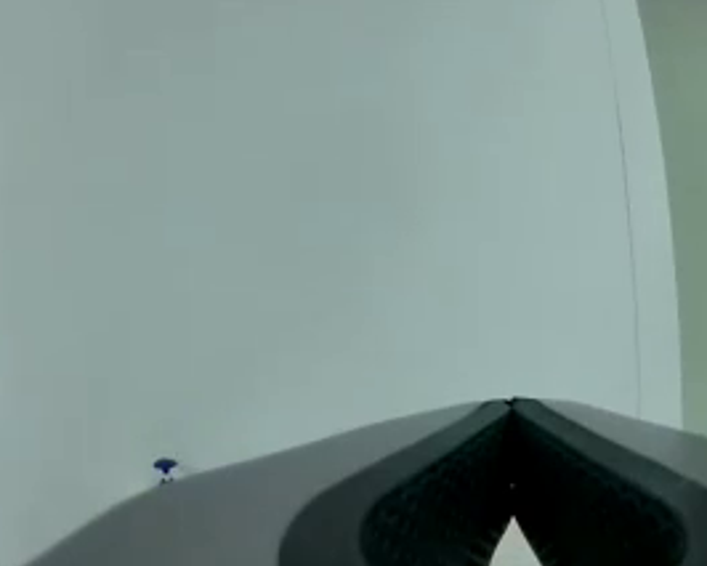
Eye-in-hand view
If I'm looking through this camera, how far away is the plain white wall at pixel column 248, row 139? In inches, please. Leave out the unit.
Answer:
26.0
Is the surface at column 306, row 184 more than 14 inches from where the picture was taken?
Answer:
yes
Work out how far the surface at column 703, row 389 is from the camera's viewpoint. In inches, please. Leave out the unit.
Answer:
26.3
What is the depth value of the surface at column 386, row 333? In inches, please. Leave out the unit.
Answer:
24.7
Where along the depth axis is the surface at column 450, row 261, counting from the camera? In inches, please. Leave out the unit.
Answer:
24.2
is the surface at column 445, row 325 closer than 10 inches to the camera
Answer:
no
Please report the distance between the lens and the surface at column 516, row 221. In inches, please. Leave out the unit.
Answer:
23.6
